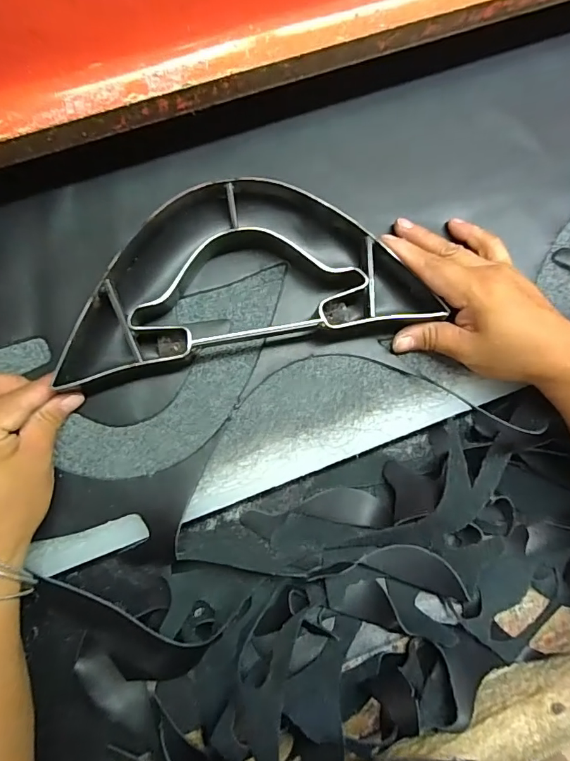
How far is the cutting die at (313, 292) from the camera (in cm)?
33.6
